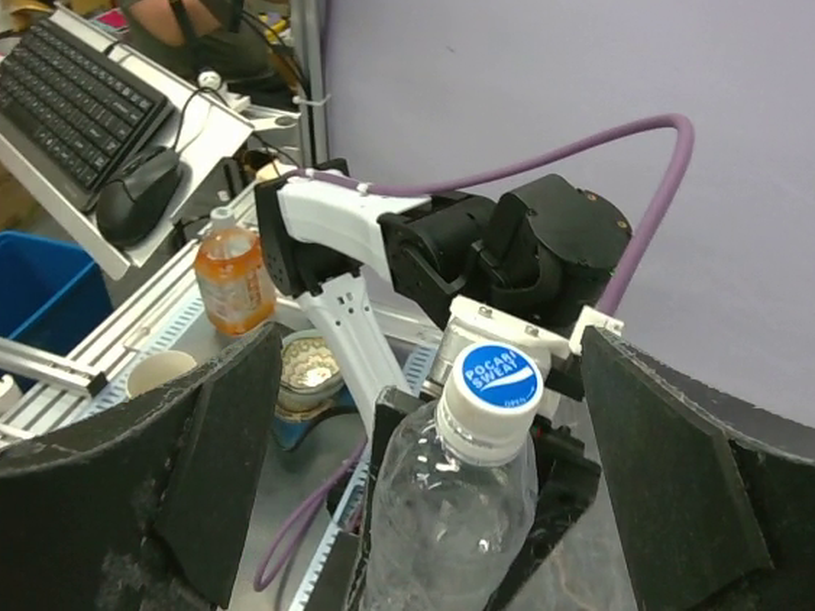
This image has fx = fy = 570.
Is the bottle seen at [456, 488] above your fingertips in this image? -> No.
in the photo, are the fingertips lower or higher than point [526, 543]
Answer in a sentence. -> The fingertips are higher in the photo.
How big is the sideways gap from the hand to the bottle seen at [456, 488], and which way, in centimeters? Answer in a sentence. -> The left/right gap between the gripper fingers and the bottle seen at [456, 488] measures 0.8 cm right.
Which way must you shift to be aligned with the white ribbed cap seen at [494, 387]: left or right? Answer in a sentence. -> To line up with the white ribbed cap seen at [494, 387], the gripper must shift right.
